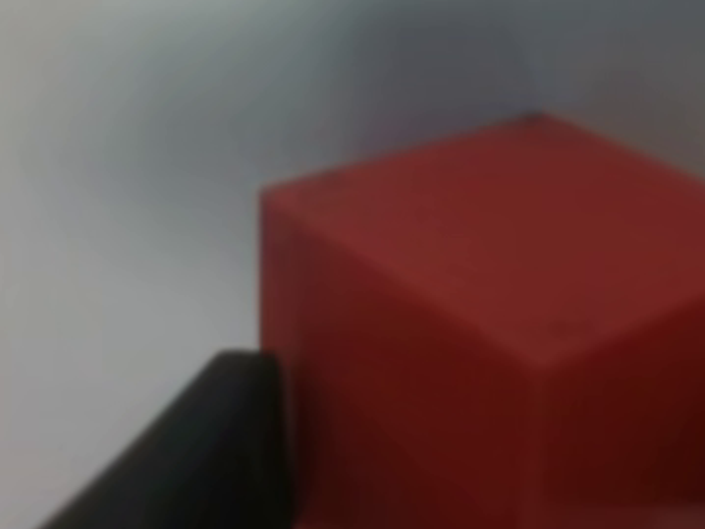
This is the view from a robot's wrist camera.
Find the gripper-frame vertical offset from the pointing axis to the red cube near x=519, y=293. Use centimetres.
1.6 cm up

